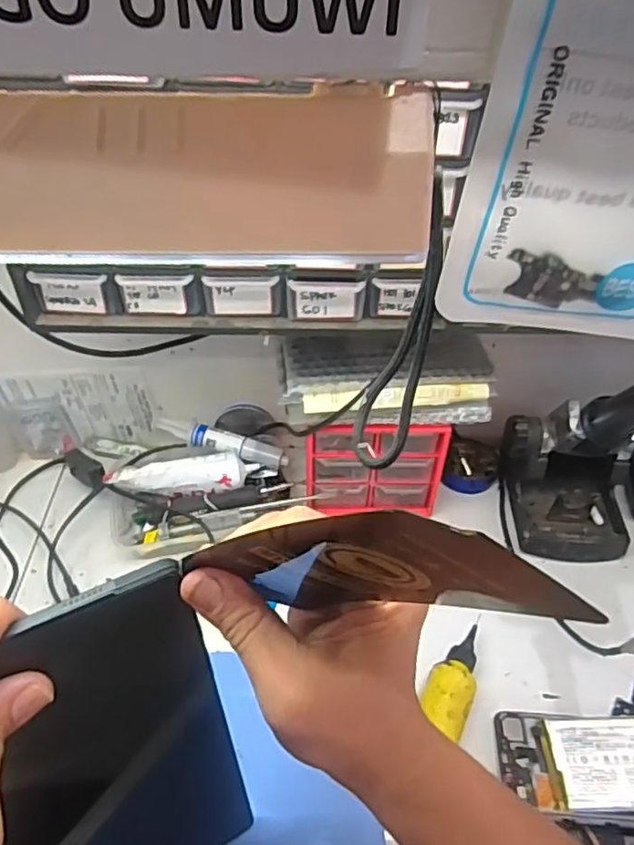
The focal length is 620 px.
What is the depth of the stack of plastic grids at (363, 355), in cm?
51.6
